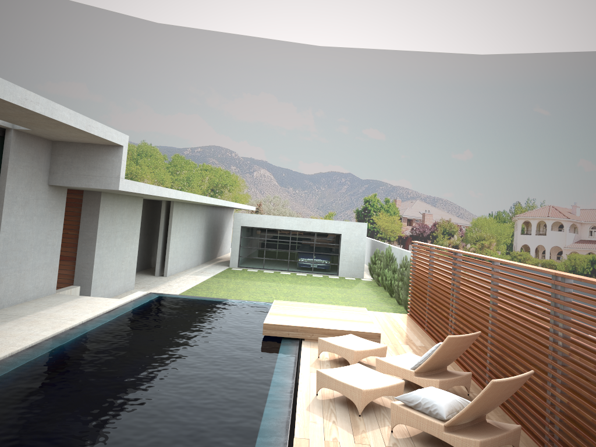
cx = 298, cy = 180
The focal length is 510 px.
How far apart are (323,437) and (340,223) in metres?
21.2

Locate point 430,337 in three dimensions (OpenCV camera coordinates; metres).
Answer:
(2.53, 2.99, 9.81)

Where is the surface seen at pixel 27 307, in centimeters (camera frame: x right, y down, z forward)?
(-508, 239, 965)

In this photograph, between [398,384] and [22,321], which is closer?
[398,384]

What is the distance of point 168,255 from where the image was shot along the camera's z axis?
66.3 feet

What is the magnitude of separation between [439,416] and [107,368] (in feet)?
13.4

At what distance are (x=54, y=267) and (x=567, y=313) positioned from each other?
10.1 metres

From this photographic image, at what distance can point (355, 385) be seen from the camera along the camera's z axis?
567 centimetres

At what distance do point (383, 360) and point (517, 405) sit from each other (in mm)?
1692

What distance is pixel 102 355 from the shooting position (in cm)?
702

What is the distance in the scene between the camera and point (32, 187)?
10.1 m

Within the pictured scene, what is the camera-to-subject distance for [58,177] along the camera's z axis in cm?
1064

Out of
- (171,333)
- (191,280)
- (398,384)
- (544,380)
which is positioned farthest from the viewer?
(191,280)

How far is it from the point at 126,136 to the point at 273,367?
6044mm

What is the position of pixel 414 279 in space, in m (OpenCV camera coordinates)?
(2.66, 2.26, 11.72)

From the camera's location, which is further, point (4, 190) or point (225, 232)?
point (225, 232)

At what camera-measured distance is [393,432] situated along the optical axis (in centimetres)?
517

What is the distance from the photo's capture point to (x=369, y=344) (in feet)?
25.1

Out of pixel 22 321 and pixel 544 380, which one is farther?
pixel 22 321

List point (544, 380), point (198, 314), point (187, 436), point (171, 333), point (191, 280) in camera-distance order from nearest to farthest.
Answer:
point (187, 436) → point (544, 380) → point (171, 333) → point (198, 314) → point (191, 280)

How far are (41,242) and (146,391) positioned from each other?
6.09 meters

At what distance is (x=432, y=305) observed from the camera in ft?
32.2

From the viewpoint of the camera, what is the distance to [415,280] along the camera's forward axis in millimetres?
11612
